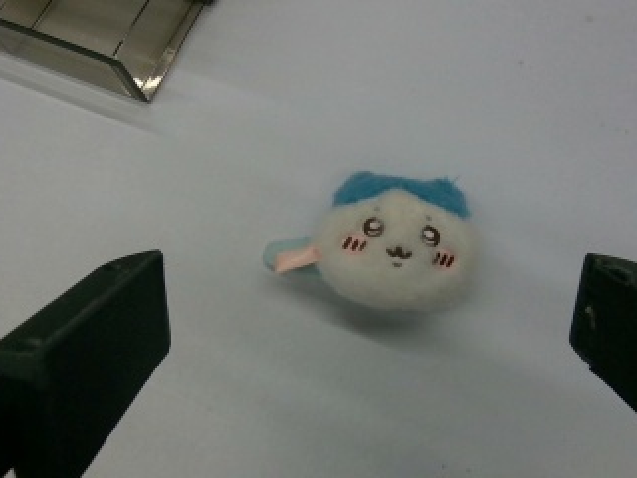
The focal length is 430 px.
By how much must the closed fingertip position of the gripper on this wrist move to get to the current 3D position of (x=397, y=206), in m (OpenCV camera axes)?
(0.017, -0.018, 0.045)

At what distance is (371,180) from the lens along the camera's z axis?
6.54 inches

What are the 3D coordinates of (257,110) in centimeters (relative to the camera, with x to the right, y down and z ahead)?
(-3.0, -6.3, 21.3)

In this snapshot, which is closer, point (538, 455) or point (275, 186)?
point (538, 455)

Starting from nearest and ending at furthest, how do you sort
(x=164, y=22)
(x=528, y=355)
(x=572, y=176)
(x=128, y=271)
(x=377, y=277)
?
(x=128, y=271), (x=377, y=277), (x=528, y=355), (x=572, y=176), (x=164, y=22)

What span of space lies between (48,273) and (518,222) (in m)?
0.208

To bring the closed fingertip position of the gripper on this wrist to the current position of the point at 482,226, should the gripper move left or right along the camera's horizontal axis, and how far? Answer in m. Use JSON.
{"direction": "right", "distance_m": 0.062}

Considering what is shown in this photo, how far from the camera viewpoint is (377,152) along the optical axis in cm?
20.5

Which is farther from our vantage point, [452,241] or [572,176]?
[572,176]

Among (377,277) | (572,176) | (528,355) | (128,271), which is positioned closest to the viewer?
(128,271)

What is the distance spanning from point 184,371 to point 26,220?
0.102 meters

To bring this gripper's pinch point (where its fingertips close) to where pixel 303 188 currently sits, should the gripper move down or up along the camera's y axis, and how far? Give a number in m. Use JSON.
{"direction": "up", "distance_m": 0.030}

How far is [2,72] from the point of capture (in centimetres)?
22.4

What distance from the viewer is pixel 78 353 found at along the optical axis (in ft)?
0.213

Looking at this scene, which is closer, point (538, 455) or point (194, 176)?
point (538, 455)

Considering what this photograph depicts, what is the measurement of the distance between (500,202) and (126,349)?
170mm

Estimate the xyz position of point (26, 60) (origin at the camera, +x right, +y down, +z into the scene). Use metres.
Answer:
(-0.151, -0.092, 0.226)

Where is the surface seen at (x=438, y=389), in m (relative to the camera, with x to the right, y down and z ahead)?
(0.048, 0.060, 0.171)

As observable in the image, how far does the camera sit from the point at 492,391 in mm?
170

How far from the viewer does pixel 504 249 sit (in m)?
0.188

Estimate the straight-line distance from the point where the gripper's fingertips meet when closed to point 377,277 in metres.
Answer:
0.043

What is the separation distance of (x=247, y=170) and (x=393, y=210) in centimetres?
7.9

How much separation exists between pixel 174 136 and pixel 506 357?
0.180 m

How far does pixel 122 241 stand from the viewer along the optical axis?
19.4 cm

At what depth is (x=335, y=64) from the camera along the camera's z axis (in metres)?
0.221

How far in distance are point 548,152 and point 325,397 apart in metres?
0.153

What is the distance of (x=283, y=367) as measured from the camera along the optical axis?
0.175m
